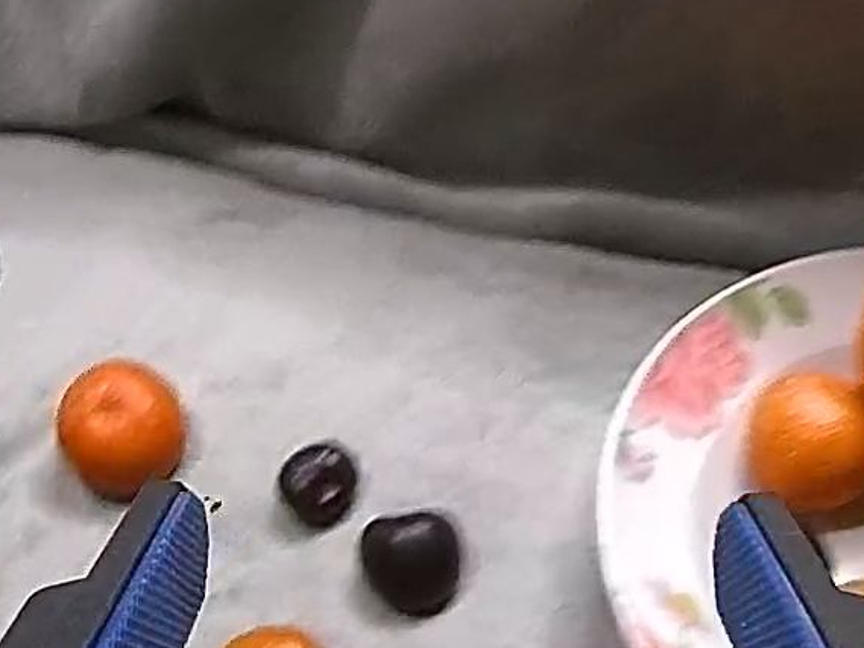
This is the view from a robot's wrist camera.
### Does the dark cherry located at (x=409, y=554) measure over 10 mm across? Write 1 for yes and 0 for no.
1

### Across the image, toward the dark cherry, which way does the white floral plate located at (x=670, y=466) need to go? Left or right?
Left.

